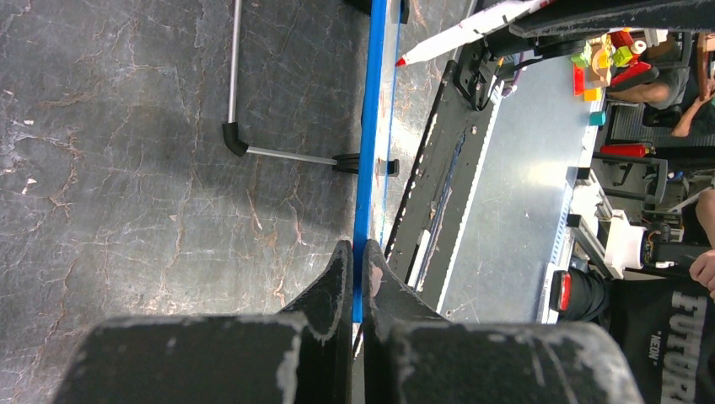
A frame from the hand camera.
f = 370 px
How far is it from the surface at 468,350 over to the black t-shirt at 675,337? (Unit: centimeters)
117.0 centimeters
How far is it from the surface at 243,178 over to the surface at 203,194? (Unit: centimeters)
3.2 centimeters
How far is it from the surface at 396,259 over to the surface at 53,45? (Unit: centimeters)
32.9 centimeters
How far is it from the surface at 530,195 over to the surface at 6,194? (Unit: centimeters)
65.7 centimeters
